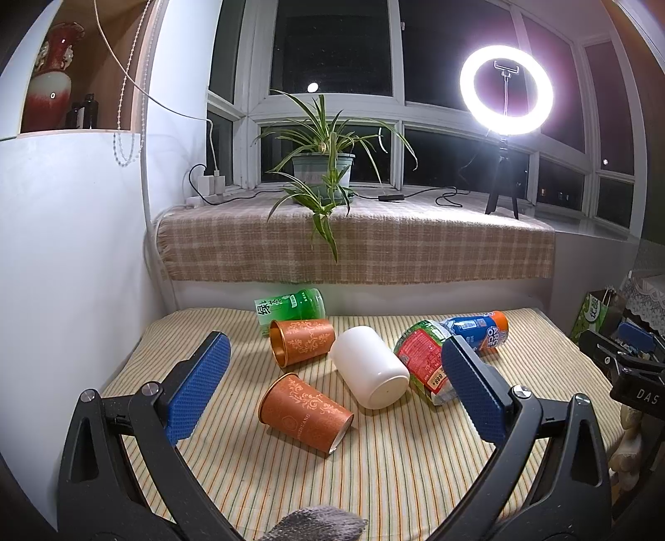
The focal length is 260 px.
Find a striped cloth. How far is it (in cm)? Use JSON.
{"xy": [410, 459], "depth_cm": 20.9}
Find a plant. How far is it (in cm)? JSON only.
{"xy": [322, 136], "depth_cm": 51.0}
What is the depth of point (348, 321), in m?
0.48
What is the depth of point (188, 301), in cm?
50.3
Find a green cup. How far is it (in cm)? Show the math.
Position in the image: (303, 305)
Edges: (258, 318), (322, 301)
Size in the image = √((322 - 258)² + (318 - 301)²) = 66 px
Real size ≈ 11.3 cm
Depth = focal length × real size / size in the image = 260 × 11.3 / 66 = 44.5 cm
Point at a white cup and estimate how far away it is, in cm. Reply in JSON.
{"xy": [377, 378], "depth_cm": 25.8}
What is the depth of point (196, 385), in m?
0.08
